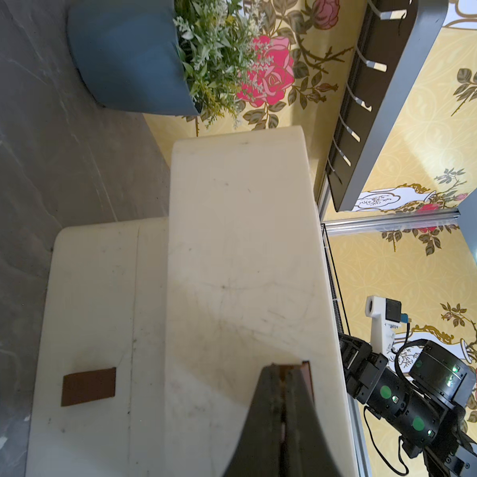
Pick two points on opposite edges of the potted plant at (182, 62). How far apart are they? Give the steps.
Actual span ≈ 20.4 cm
Edge pixels: (74, 62), (259, 62)
Span in the image = 259 - 74 = 185 px
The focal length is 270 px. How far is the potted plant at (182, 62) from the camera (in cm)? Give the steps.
Depth = focal length · actual span / span in the image = 270 · 20.4 / 185 = 29.8 cm
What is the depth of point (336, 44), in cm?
45.1
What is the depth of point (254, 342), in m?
0.108
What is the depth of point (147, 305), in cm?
23.7
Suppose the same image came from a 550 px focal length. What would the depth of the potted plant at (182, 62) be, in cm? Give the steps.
Depth = focal length · actual span / span in the image = 550 · 20.4 / 185 = 60.6 cm
